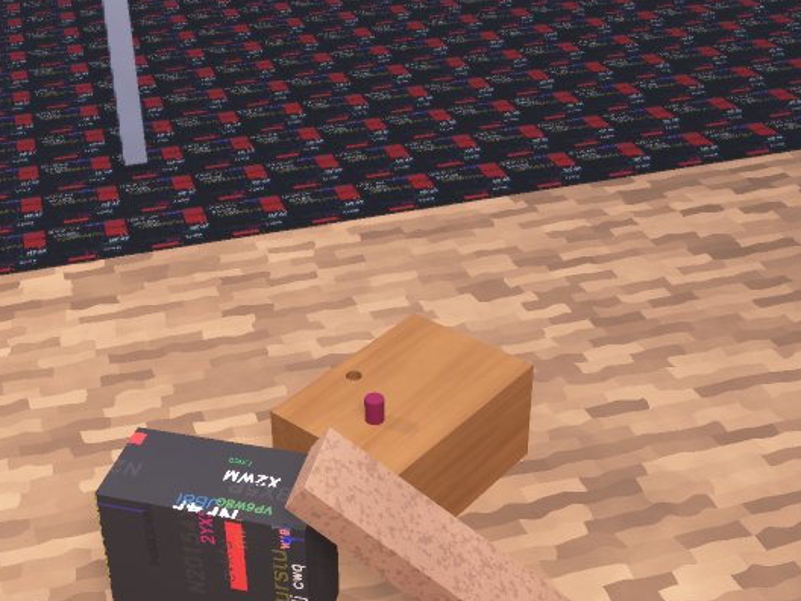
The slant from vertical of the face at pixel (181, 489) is 90°.
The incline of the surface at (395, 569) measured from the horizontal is 90°.
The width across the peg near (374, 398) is 1 cm.
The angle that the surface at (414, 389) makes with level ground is 0°.
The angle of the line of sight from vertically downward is 58°.
